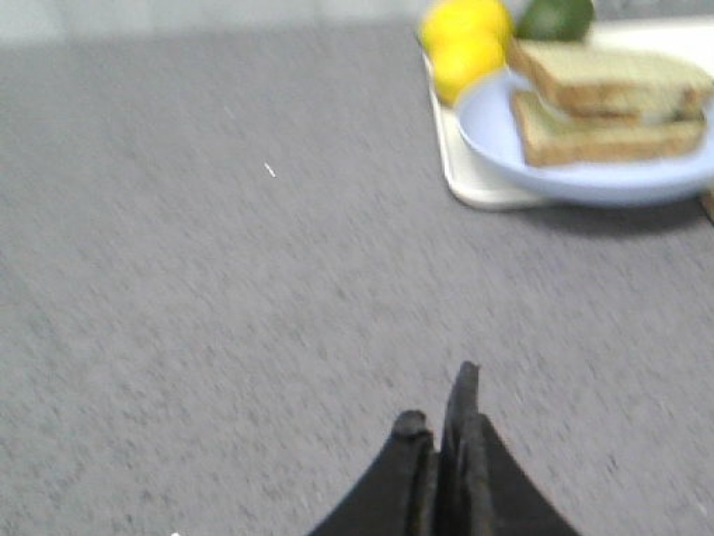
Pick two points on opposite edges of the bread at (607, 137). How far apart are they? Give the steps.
Actual span ~ 12.8 cm
Edges: (517, 126), (690, 148)
Span in the image = sqrt((690 - 517)**2 + (148 - 126)**2) = 174 px
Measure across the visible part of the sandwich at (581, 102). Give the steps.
Actual span ~ 15.0 cm
Edges: (511, 102), (707, 102)
Span in the image = 707 - 511 = 196 px
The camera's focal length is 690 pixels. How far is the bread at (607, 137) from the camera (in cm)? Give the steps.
Depth = focal length * actual span / span in the image = 690 * 12.8 / 174 = 50.8 cm
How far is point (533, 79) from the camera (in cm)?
50.4
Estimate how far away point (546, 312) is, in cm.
43.0
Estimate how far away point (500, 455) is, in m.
0.102
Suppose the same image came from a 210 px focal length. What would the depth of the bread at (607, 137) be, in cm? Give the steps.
Depth = focal length * actual span / span in the image = 210 * 12.8 / 174 = 15.4 cm
